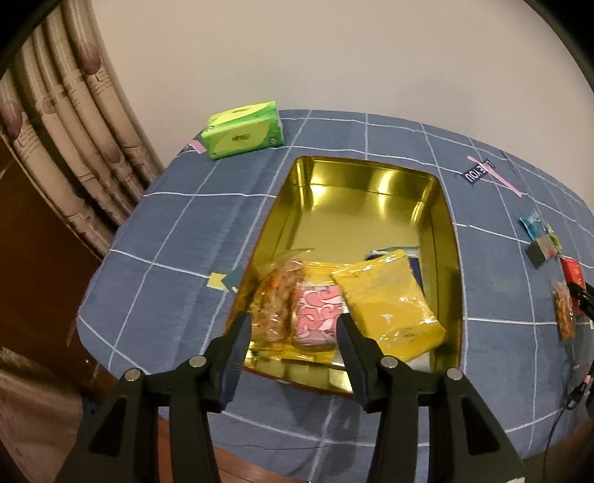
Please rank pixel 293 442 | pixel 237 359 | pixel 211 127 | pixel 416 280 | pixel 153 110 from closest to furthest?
pixel 237 359, pixel 293 442, pixel 416 280, pixel 211 127, pixel 153 110

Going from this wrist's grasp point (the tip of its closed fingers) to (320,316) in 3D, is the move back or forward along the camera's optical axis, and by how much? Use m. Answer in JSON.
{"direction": "forward", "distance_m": 0.020}

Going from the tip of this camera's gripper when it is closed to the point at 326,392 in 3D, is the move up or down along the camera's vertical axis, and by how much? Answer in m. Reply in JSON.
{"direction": "down", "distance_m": 0.052}

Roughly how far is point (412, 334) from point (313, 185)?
0.713 ft

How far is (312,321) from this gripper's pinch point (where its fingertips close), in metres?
0.025

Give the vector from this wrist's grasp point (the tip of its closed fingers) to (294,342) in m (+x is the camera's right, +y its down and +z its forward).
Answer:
(0.002, 0.025, 0.020)

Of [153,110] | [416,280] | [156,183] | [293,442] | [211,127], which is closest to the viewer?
[293,442]

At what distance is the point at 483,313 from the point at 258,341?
22.7 centimetres

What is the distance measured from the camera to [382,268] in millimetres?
185

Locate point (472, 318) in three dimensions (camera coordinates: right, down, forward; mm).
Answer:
(182, 64, 172)

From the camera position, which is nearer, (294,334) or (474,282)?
(294,334)

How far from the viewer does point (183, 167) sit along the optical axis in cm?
37.7

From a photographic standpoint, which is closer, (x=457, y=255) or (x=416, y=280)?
(x=457, y=255)

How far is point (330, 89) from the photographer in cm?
39.0

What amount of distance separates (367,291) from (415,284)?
43 mm

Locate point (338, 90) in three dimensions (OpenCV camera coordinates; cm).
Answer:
(9.6, -35.4, 38.7)

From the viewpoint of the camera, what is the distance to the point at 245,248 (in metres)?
0.249

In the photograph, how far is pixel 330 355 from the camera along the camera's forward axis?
0.521 ft

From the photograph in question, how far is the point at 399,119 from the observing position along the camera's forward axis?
1.276 ft

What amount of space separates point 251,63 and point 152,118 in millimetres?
407

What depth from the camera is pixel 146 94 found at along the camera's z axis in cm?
46.0

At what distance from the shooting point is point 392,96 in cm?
36.0

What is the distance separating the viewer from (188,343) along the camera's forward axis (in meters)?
0.198

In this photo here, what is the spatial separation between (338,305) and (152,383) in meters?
0.126

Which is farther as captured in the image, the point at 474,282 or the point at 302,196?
the point at 302,196

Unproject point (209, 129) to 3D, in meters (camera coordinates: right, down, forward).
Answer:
(-0.140, -0.213, 0.322)

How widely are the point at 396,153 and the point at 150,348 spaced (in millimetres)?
438
